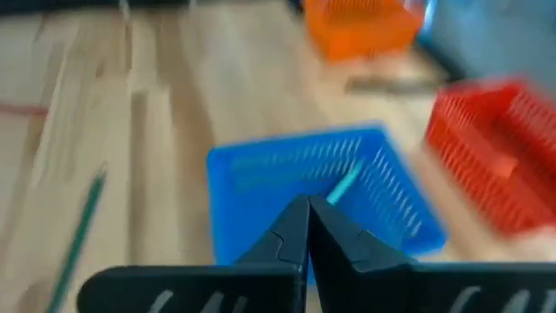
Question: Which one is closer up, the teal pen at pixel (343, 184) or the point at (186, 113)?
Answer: The teal pen at pixel (343, 184).

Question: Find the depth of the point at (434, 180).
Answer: About 28 cm.

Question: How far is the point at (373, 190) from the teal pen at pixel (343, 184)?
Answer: About 3 cm.

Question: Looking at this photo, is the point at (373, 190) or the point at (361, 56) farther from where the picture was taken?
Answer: The point at (361, 56).

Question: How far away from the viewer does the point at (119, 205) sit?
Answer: About 25 cm.

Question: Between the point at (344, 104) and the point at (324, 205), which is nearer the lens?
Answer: The point at (324, 205).

